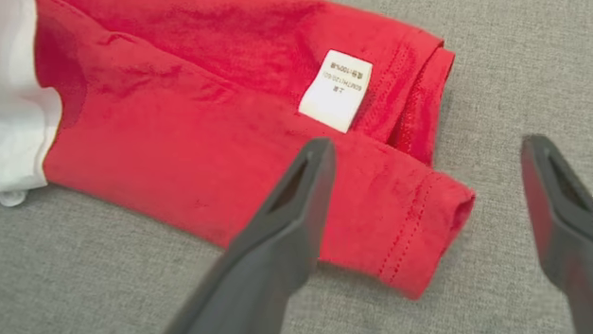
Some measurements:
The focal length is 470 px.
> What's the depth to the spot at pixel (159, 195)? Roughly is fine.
About 230 millimeters.
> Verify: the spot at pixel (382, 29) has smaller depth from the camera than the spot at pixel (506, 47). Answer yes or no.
Yes.
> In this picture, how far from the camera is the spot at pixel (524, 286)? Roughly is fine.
About 194 millimeters.
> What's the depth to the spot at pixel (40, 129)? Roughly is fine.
About 260 millimeters.
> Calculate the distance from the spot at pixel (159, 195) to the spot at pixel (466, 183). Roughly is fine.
About 142 millimeters.
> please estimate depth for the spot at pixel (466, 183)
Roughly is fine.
About 218 millimeters.
